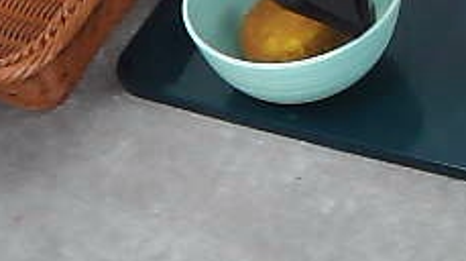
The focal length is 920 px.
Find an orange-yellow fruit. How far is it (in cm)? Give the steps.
Position in the image: (275, 31)
Edges: (281, 61), (303, 15)
Span in the image = sqrt((303 - 281)**2 + (61 - 15)**2) = 51 px
Actual span ~ 2.7 cm
Depth = focal length * actual span / span in the image = 920 * 2.7 / 51 = 48.7 cm
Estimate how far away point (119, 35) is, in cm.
59.4
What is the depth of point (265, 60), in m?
0.495
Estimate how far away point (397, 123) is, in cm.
48.8
